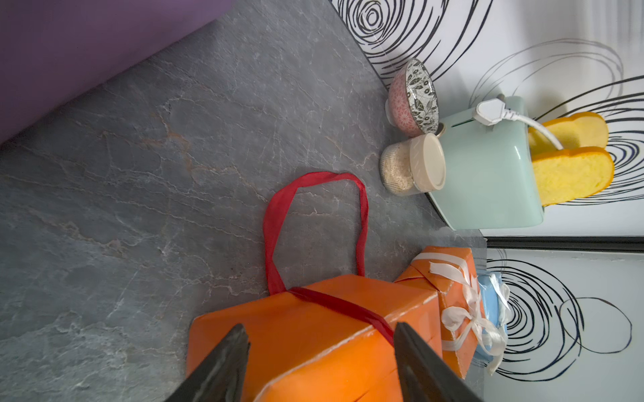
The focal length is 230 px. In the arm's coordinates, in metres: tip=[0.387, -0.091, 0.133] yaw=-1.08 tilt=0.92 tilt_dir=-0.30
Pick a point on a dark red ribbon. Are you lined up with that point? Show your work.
Dark red ribbon: at (334, 302)
Where the gripper would land, going straight down: (216, 283)
Gap right in the image ~ 0.063 m
Gap up in the image ~ -0.012 m
Image right, in the arm's axes = (cos(yaw), sin(yaw)) = (cos(-1.08), sin(-1.08)) = (0.471, -0.882)
Image up, in the arm's axes = (-sin(yaw), cos(yaw)) = (0.882, 0.471)
Move = gap right * image right + gap up * image up = 0.063 * (0.471, -0.882) + (-0.012) * (0.882, 0.471) = (0.019, -0.061) m
Goal = tip + move = (0.387, -0.091) + (0.019, -0.061) = (0.406, -0.152) m
Length of the move = sqrt(0.019**2 + (-0.061)**2) = 0.064 m
Lined up (within 0.02 m)? 0.064 >= 0.02, so no
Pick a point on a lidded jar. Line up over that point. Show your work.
Lidded jar: at (414, 166)
Where the gripper would land, going straight down: (216, 283)
Gap right in the image ~ 0.236 m
Gap up in the image ~ 0.122 m
Image right, in the arm's axes = (cos(yaw), sin(yaw)) = (cos(-1.08), sin(-1.08)) = (0.471, -0.882)
Image up, in the arm's axes = (-sin(yaw), cos(yaw)) = (0.882, 0.471)
Move = gap right * image right + gap up * image up = 0.236 * (0.471, -0.882) + 0.122 * (0.882, 0.471) = (0.219, -0.151) m
Goal = tip + move = (0.387, -0.091) + (0.219, -0.151) = (0.606, -0.242) m
Length of the move = sqrt(0.219**2 + (-0.151)**2) = 0.266 m
Lined up to begin with (within 0.02 m)? 0.266 >= 0.02, so no
